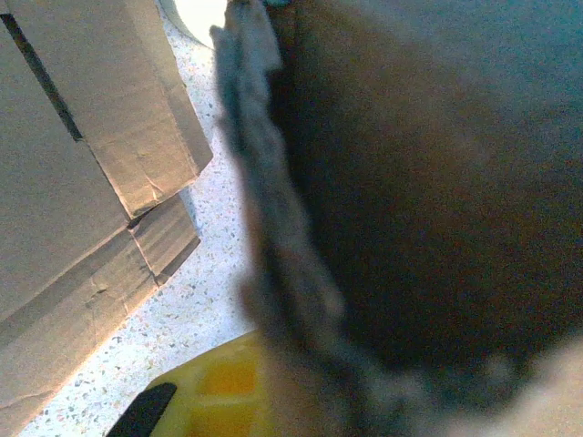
<question>Report the depth value at the surface at (x=101, y=159).</question>
<answer>19.1 centimeters</answer>
<question>Can you measure the surface at (x=213, y=163) to the surface at (x=107, y=311)?</question>
<answer>13.5 centimeters</answer>
<question>Check whether the surface at (x=107, y=311) lies at a greater depth than the surface at (x=144, y=25). Write 1 for yes and 0 for no.</question>
<answer>0</answer>
